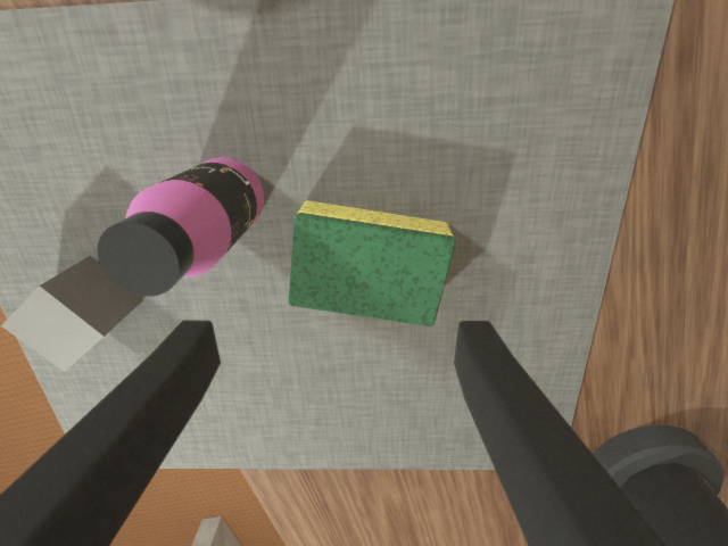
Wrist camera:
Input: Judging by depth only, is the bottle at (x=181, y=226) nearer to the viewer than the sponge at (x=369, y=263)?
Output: yes
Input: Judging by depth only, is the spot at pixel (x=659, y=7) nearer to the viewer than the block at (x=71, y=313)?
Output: yes
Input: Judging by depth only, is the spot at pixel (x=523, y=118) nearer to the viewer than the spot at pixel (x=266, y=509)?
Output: yes
